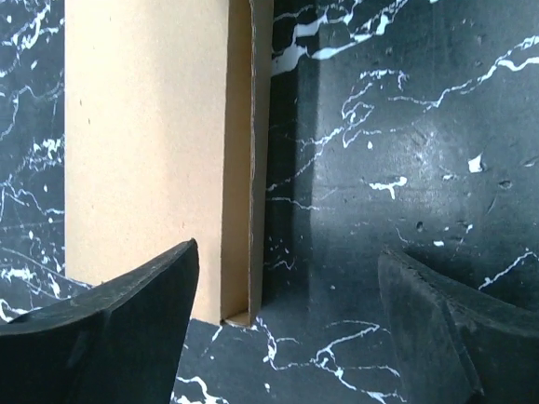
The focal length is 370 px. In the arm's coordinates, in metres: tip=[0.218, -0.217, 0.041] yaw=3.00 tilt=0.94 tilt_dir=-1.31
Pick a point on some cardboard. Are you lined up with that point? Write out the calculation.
Cardboard: pixel (168, 60)
Where the gripper would land, going straight down: (318, 245)
Error right in the image ≈ -0.063 m
Error up in the image ≈ 0.089 m
Image right, in the arm's axes = (cos(yaw), sin(yaw)) = (cos(3.00), sin(3.00)) = (-0.990, 0.141)
Image up, in the arm's axes = (-sin(yaw), cos(yaw)) = (-0.141, -0.990)
Move = error right * image right + error up * image up = -0.063 * (-0.990, 0.141) + 0.089 * (-0.141, -0.990) = (0.050, -0.097) m
New position = tip + move = (0.218, -0.217) + (0.050, -0.097) = (0.268, -0.314) m
Distance to move = sqrt(0.050^2 + (-0.097)^2) = 0.109 m
Lined up (within 0.02 m)? 0.109 >= 0.02, so no
